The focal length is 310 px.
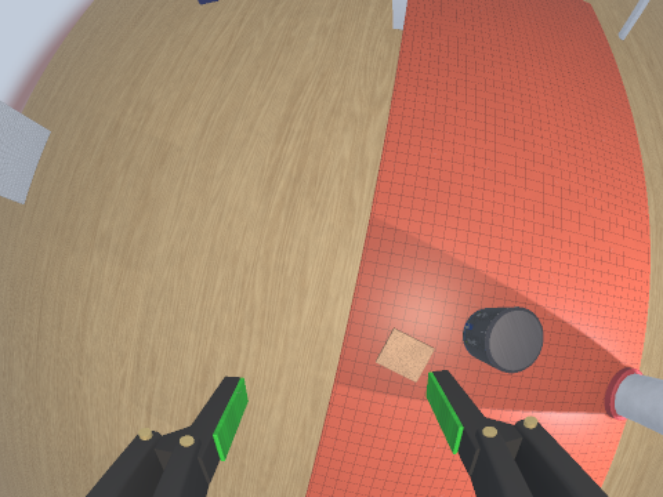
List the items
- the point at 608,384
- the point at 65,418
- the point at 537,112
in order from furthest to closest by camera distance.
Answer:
the point at 65,418 > the point at 537,112 > the point at 608,384

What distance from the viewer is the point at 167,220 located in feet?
4.536

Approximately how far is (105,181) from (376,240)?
184.9cm

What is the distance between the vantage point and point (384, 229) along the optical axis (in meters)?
0.446

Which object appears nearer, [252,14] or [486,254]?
[486,254]

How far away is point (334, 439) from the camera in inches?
15.69

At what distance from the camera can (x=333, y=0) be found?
151.8cm

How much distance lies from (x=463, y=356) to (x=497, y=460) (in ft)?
1.225

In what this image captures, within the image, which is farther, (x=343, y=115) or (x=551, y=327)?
(x=343, y=115)

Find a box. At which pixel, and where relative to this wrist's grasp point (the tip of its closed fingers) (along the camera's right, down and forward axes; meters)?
(405, 355), offset (0.095, 0.083, 0.270)

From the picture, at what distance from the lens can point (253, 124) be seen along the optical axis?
1.400 meters

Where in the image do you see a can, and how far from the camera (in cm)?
(504, 337), 29.0 cm

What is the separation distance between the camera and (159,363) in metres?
1.250

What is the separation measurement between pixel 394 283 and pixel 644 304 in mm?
463

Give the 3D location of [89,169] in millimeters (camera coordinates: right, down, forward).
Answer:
(-1609, -526, 1600)

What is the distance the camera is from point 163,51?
66.96 inches

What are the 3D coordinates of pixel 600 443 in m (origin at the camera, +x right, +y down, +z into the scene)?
(0.449, 0.327, 0.312)

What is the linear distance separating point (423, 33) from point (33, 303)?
8.755 feet

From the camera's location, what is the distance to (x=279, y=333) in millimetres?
1186
